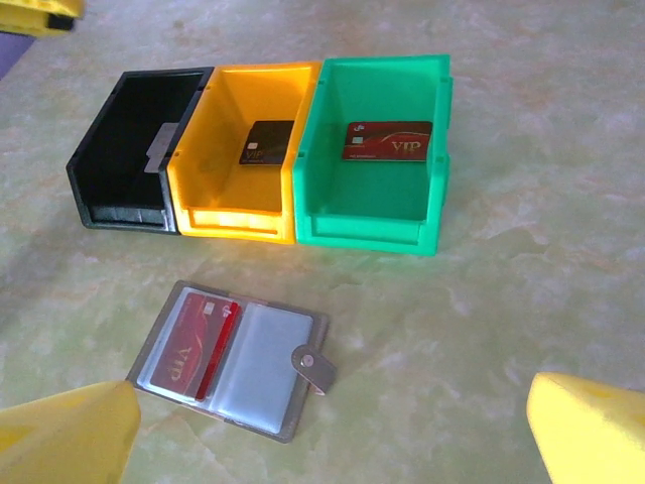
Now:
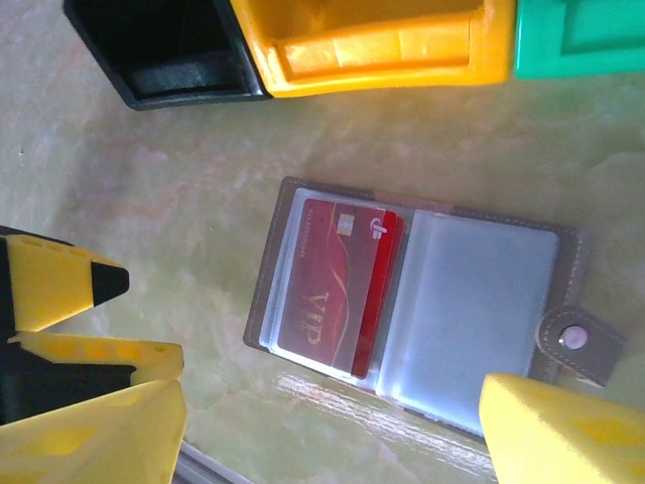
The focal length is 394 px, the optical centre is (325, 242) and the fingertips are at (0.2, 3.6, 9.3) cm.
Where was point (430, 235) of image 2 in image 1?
[253, 316]
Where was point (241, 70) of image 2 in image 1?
[166, 217]
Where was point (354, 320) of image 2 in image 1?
[203, 365]
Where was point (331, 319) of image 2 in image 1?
[189, 364]
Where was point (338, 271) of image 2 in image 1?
[199, 335]
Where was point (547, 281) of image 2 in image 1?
[306, 341]
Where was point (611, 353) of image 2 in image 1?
[327, 373]
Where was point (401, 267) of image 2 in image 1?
[235, 333]
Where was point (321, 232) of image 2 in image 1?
[194, 312]
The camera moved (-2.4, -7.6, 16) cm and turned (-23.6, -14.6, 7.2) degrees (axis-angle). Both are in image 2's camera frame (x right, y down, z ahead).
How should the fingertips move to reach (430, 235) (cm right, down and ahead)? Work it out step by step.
In image 1: (253, 316)
Lens distortion: small
Without the rotation = (253, 316) rotated by (23.6, 14.6, -7.2) degrees = (355, 153)
Shift in y = 153 − 235 = -82 px
Pixels from centre = 153 − 242 = -89 px
Depth = (focal length × move down − pixels from centre × move ahead) / shift = (394 × (-7.6) − (-89) × 16) / (-82) = (-2994.4 − (-1424)) / (-82) = -1570.4 / (-82) = 19.2 cm
Right of the camera = (x − centre x) × depth / focal length = (430 − 325) × 19.2 / 394 = 5.1 cm
Down from the camera = (y − centre y) × depth / focal length = (235 − 242) × 19.2 / 394 = -0.3 cm
From the fingertips = (right, down, depth) − fingertips = (5.1, -0.3, 19.2) − (0.2, 3.6, 9.3) = (4.9, -3.9, 9.9) cm
Between the fingers? no
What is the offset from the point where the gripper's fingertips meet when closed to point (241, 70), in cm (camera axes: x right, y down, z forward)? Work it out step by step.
In image 1: (166, 217)
Lens distortion: small
Without the rotation = (166, 217) rotated by (23.6, 14.6, -7.2) degrees = (252, 63)
Shift in x = 252 − 241 = 11 px
Pixels from centre = 252 − 325 = -73 px
Depth = (focal length × move right − pixels from centre × move ahead) / shift = (394 × (-2.4) − (-73) × 16) / 11 = (-945.6 − (-1168)) / 11 = 222.4 / 11 = 20.2 cm
Right of the camera = (x − centre x) × depth / focal length = (241 − 325) × 20.2 / 394 = -4.3 cm
Down from the camera = (y − centre y) × depth / focal length = (70 − 242) × 20.2 / 394 = -8.8 cm
From the fingertips = (right, down, depth) − fingertips = (-4.3, -8.8, 20.2) − (0.2, 3.6, 9.3) = (-4.5, -12.4, 10.9) cm
Between the fingers? no
